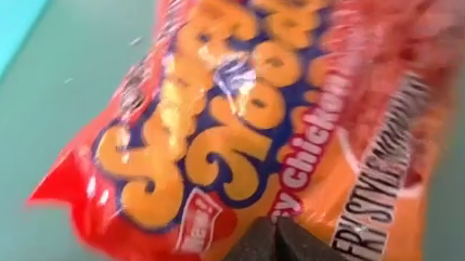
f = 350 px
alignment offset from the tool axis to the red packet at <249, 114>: 0.8cm to the left, then 3.6cm up
